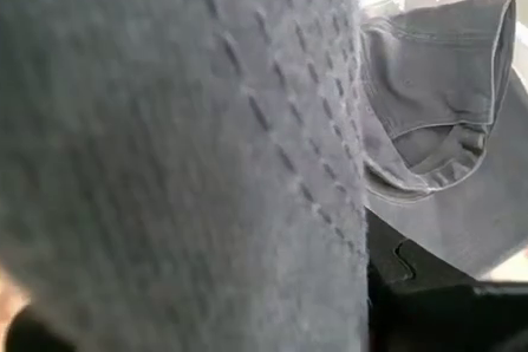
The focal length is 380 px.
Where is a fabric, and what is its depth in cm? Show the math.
Pixel: (438, 50)
Opposite edges: (438, 6), (438, 189)
Span in pixels = 189 − 6 = 183 px
True span ≈ 14.6 cm
Depth = focal length × true span ÷ span in pixels = 380 × 14.6 ÷ 183 = 30.3 cm
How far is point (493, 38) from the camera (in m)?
0.263
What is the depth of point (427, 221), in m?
0.294
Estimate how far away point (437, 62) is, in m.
0.304
